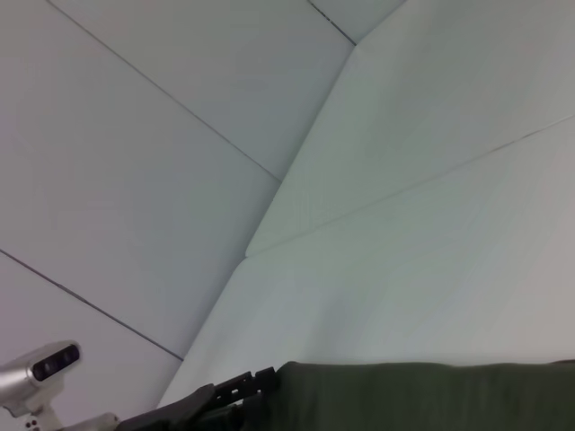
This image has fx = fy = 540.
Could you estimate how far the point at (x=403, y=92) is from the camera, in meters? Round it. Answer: 0.81 m.
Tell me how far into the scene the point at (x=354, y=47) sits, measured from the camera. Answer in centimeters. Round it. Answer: 124 cm.
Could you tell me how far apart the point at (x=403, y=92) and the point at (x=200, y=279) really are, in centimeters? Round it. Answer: 47 cm.
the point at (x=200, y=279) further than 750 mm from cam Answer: Yep.
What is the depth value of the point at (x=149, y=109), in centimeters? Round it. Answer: 97 cm.
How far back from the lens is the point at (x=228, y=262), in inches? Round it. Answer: 39 in.
